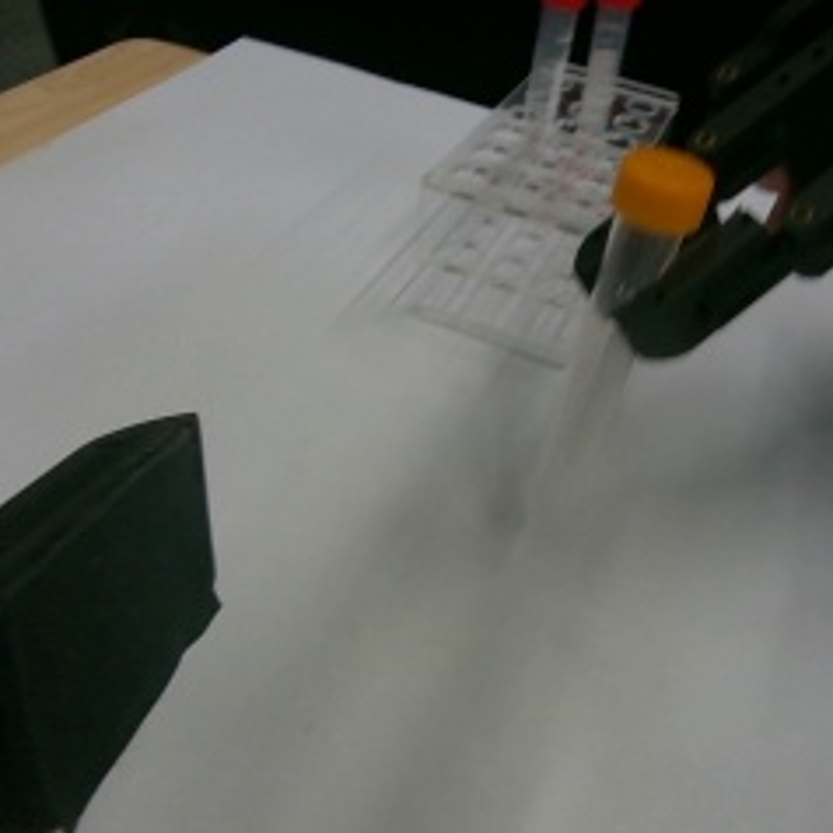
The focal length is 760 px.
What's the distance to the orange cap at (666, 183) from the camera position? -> Estimated at 16.1 centimetres.
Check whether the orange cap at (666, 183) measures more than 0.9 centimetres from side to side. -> yes
